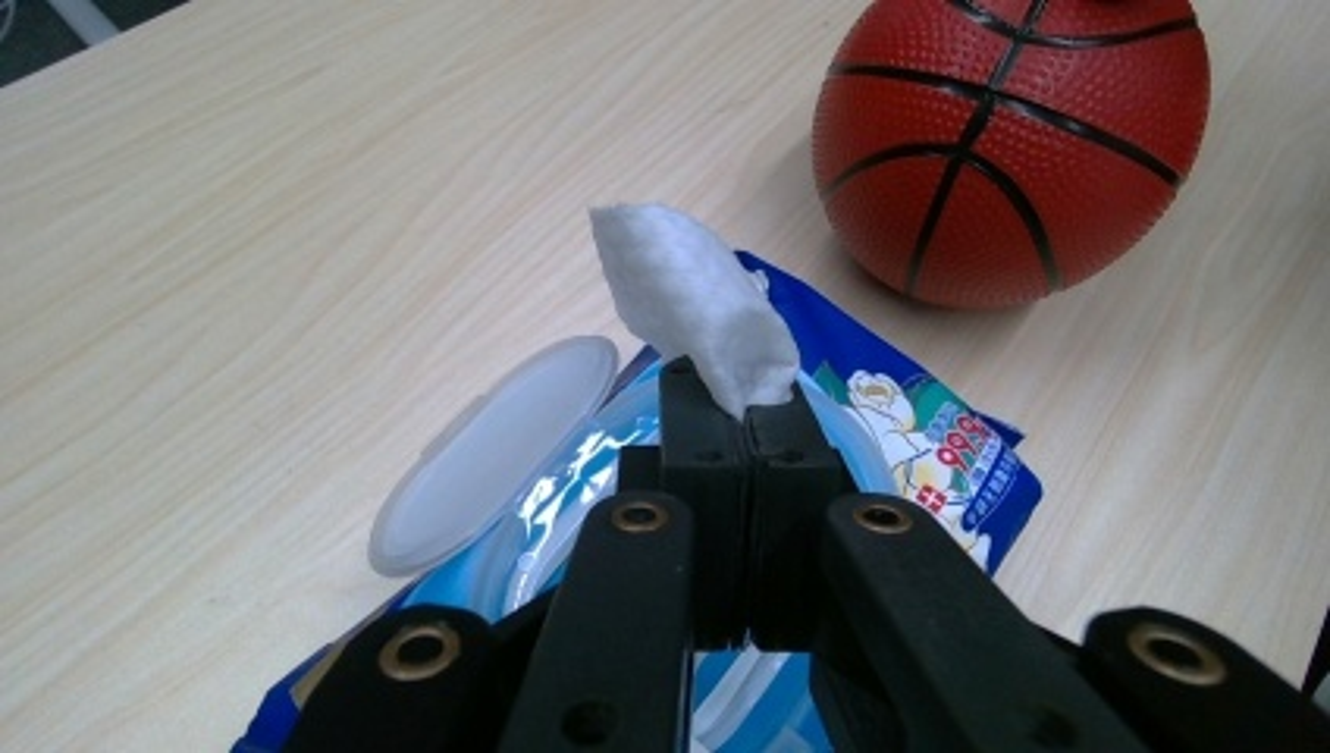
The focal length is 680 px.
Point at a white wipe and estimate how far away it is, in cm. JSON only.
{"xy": [691, 296], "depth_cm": 9.7}
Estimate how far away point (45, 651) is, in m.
0.21
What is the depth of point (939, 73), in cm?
20.5
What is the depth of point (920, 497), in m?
0.16
